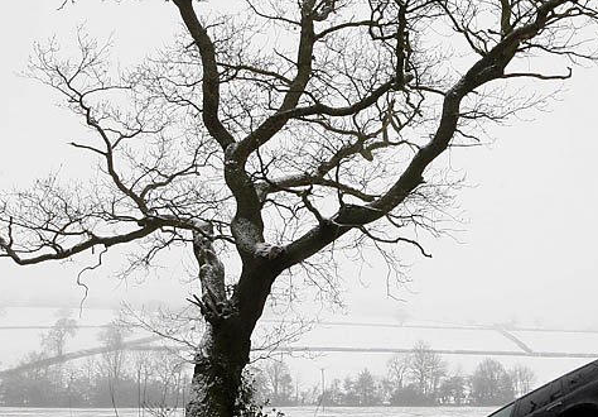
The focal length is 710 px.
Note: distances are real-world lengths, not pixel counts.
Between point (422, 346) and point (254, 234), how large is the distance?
46.3m

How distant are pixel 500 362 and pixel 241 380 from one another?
50.2 m

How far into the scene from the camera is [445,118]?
9.82 metres

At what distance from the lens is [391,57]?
36.3ft

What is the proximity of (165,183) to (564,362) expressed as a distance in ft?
189

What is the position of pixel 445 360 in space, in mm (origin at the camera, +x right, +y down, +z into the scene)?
(11493, 11720, 55728)

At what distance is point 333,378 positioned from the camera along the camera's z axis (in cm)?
4424

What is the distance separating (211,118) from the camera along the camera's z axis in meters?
11.5

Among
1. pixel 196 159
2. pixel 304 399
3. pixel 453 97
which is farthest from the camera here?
pixel 304 399

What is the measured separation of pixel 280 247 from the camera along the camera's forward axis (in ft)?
34.3

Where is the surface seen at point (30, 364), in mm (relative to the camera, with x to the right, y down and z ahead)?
(-17826, 10300, 50241)

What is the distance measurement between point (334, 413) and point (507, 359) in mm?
24042

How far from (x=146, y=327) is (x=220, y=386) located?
6.84 feet

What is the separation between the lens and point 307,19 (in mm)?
11583

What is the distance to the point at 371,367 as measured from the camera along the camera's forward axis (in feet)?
168

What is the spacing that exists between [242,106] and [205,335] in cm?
386

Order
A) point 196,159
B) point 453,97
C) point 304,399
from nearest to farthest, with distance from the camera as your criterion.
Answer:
point 453,97 → point 196,159 → point 304,399

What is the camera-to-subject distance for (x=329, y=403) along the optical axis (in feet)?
142

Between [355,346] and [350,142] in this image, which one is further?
[355,346]

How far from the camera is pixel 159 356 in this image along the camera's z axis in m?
25.6

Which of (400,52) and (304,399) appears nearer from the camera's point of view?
(400,52)

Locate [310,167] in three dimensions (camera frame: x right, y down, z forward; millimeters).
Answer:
(206, -668, 11381)

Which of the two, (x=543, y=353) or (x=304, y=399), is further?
(x=543, y=353)
